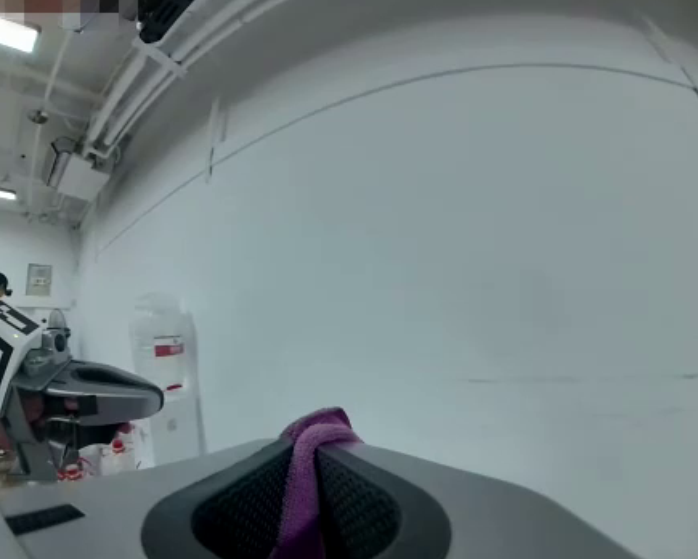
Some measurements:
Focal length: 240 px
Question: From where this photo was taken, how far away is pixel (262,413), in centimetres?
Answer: 87.0 centimetres.

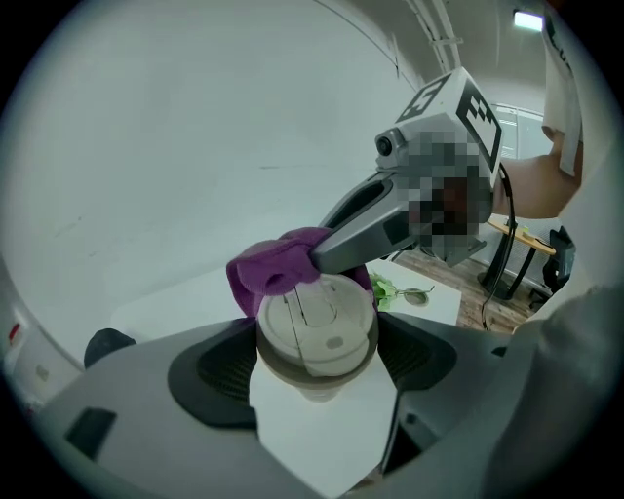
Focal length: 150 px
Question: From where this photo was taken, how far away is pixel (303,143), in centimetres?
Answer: 52.8 centimetres.

